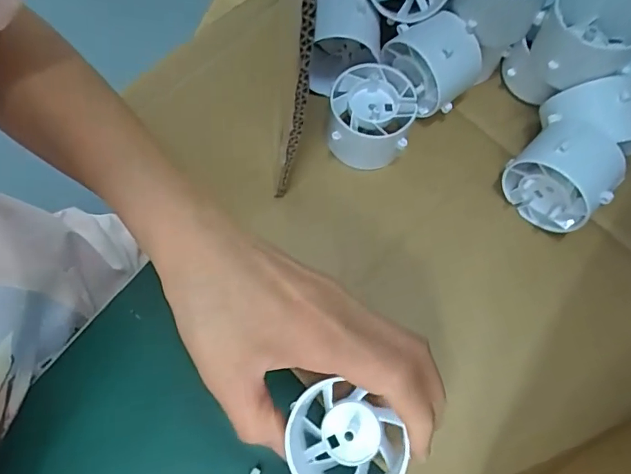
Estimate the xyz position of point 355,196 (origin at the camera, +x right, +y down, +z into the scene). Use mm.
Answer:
(24, -24, 282)

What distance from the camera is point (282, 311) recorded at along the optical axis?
0.600 ft

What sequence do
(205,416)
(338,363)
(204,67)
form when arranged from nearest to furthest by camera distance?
(338,363) < (205,416) < (204,67)

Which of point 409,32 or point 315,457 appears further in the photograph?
point 409,32

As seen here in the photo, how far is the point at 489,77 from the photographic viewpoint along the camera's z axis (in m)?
0.301

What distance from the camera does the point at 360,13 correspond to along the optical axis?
264 mm

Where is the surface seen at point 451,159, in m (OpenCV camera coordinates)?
(0.083, -0.047, 0.285)

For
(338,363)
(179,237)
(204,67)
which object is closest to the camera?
(338,363)

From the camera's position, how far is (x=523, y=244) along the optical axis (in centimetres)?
27.2

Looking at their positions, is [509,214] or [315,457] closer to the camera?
[315,457]

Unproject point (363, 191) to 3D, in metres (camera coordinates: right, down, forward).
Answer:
(0.029, -0.028, 0.282)

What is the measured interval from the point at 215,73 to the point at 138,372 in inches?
7.28

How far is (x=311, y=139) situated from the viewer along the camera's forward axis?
0.285 meters

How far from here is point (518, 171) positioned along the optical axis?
0.830 ft

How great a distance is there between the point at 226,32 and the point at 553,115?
0.204 metres

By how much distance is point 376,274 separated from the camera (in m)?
0.263

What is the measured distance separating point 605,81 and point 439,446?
0.667 feet

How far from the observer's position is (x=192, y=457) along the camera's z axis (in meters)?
0.247

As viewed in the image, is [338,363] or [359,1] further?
[359,1]

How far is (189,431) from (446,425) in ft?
0.440

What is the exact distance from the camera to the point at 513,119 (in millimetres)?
296

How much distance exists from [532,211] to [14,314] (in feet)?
0.865

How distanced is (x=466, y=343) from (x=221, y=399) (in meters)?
0.136
